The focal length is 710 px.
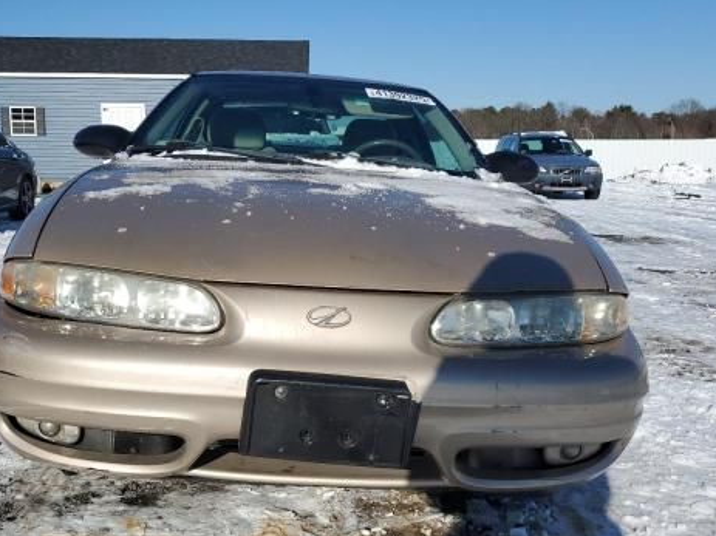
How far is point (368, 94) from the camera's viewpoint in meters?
3.47

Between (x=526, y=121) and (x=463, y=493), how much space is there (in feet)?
157

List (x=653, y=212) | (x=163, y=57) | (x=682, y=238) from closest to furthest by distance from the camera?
1. (x=682, y=238)
2. (x=653, y=212)
3. (x=163, y=57)

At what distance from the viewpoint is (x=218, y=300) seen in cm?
169

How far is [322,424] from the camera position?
162 centimetres

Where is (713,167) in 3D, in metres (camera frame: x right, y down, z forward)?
(14.30, -4.03, 29.91)

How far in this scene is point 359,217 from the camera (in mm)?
1996

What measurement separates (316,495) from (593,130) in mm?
45630

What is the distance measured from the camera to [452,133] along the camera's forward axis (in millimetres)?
3455

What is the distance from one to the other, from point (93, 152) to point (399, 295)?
6.45 feet

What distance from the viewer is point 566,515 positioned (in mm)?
2207

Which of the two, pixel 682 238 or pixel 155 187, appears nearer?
pixel 155 187

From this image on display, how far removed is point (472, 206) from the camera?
89.2 inches

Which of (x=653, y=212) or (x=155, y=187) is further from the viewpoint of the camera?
(x=653, y=212)

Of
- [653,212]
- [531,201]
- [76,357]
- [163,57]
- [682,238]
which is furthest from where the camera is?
[163,57]

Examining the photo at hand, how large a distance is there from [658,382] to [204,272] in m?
2.58

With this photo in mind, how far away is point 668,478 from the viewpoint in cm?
249

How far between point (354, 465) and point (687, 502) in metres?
1.27

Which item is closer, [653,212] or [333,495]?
[333,495]

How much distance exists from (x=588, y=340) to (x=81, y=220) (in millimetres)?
1374

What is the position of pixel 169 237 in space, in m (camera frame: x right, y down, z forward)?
(-0.48, -0.08, 1.79)

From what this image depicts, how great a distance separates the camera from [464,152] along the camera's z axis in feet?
10.9

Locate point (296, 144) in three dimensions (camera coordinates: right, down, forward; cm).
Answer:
(-26, -52, 301)
